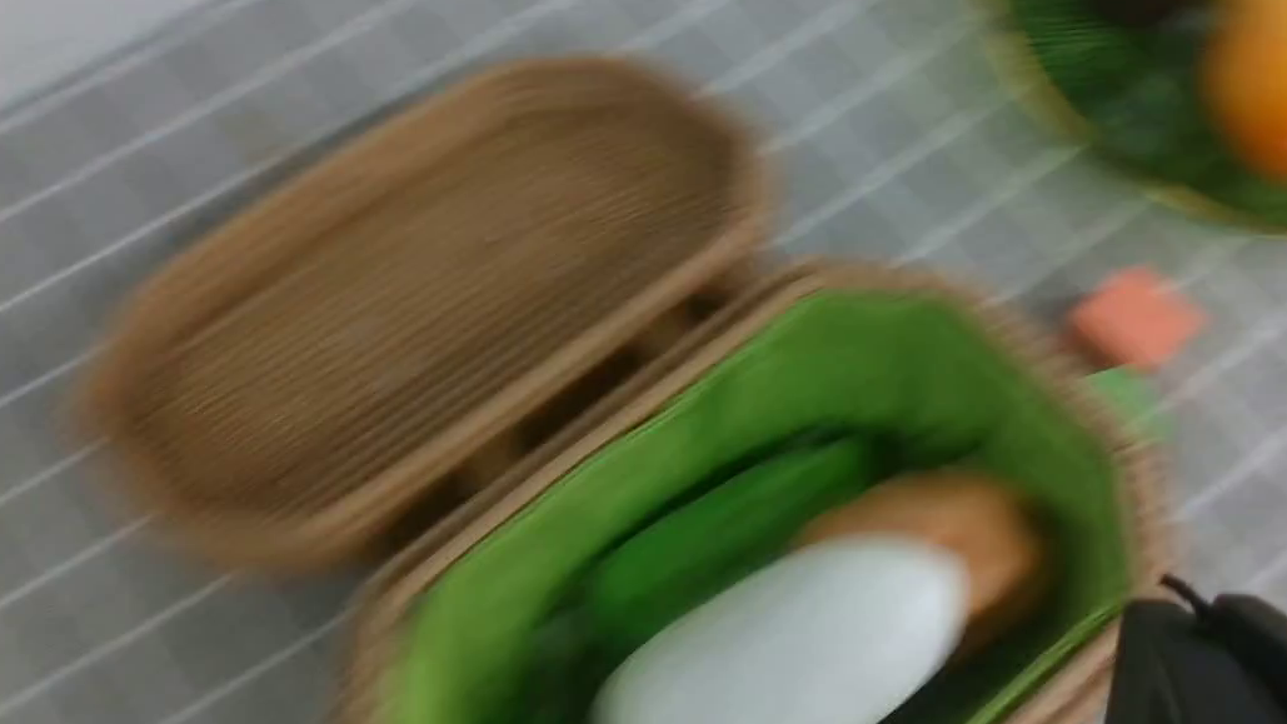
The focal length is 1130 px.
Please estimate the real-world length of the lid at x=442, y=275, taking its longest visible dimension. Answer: 25.1 centimetres
